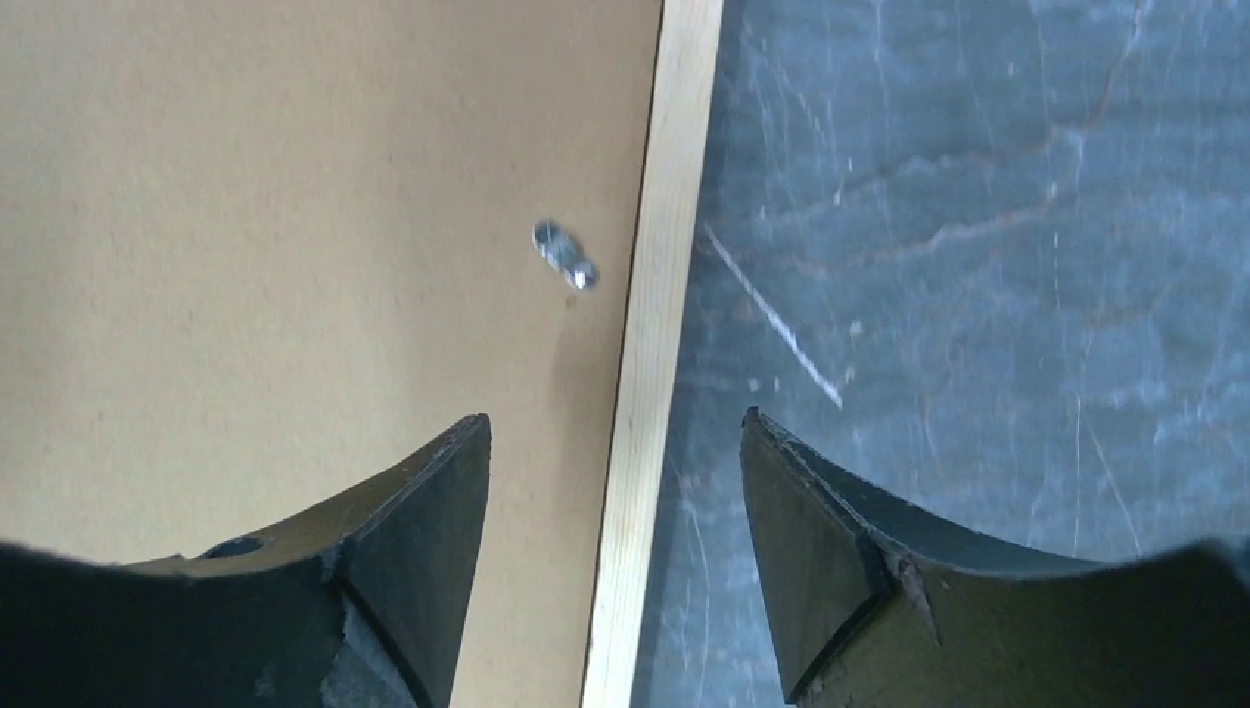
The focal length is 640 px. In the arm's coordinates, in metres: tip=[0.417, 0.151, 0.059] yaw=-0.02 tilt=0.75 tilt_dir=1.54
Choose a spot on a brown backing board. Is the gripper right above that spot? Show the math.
Brown backing board: pixel (288, 162)
Where the gripper would land: (615, 398)
Offset right in the image: about -0.095 m
Offset up in the image: about 0.067 m
Image right, in the arm's axes = (cos(yaw), sin(yaw)) = (cos(-0.02), sin(-0.02)) = (1.000, -0.020)
Image up, in the arm's axes = (-sin(yaw), cos(yaw)) = (0.020, 1.000)
Move = offset right * image right + offset up * image up = -0.095 * (1.000, -0.020) + 0.067 * (0.020, 1.000) = (-0.094, 0.069) m
Goal = tip + move = (0.417, 0.151) + (-0.094, 0.069) = (0.323, 0.220) m
Distance to move = sqrt((-0.094)^2 + 0.069^2) = 0.117 m
Lined up (within 0.02 m)? 0.117 >= 0.02, so no
